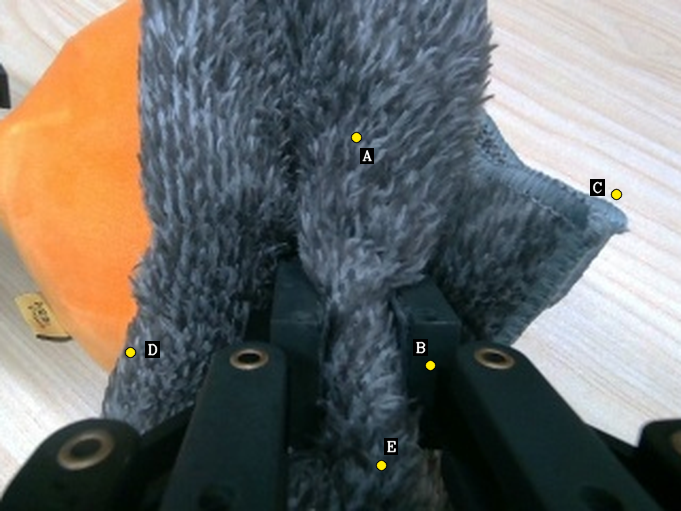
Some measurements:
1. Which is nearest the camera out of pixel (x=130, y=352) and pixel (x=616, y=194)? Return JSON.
{"value": "pixel (x=130, y=352)"}
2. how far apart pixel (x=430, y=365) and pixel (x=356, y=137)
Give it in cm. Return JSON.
{"value_cm": 4.2}
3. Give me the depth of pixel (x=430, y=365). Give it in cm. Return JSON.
{"value_cm": 7.9}
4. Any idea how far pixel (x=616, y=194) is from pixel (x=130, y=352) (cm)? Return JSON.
{"value_cm": 20.5}
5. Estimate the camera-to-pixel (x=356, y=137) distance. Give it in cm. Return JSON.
{"value_cm": 8.5}
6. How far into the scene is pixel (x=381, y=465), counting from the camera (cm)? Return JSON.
{"value_cm": 7.9}
